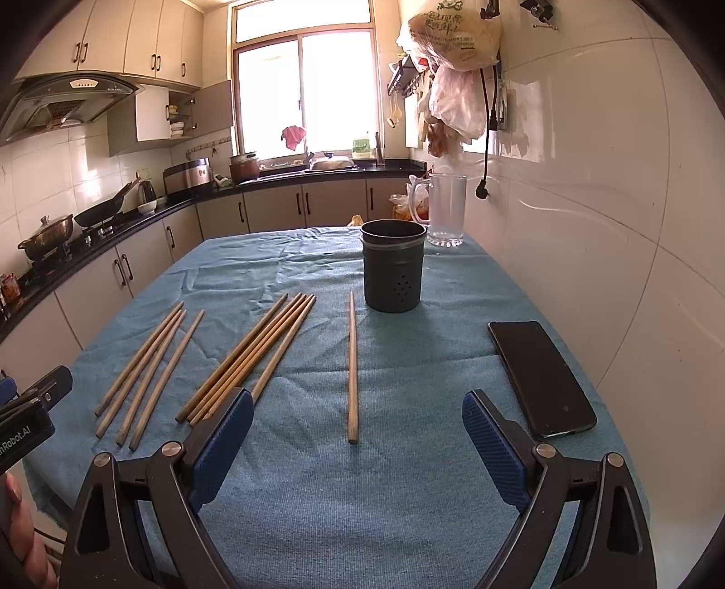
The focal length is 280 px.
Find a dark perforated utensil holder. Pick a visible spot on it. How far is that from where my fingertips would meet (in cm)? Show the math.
Where the fingertips would meet: pixel (359, 390), depth ≈ 12.9 cm
Dark perforated utensil holder: pixel (393, 267), depth ≈ 31.6 cm
Ahead = object depth - fingertip depth = 31.6 - 12.9 = 18.7 cm
Right of the fingertips ≈ 4.0 cm
Down from the fingertips ≈ -8.9 cm
Total distance = sqrt(ahead^2 + right^2 + down^2) = sqrt(18.7^2 + 4.0^2 + (-8.9)^2) = 21.1 cm
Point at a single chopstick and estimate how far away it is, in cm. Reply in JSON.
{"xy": [352, 367], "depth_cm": 26.2}
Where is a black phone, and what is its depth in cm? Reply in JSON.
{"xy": [539, 376], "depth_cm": 22.7}
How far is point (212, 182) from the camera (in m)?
1.712
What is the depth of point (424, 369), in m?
0.263
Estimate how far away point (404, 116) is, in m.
1.537
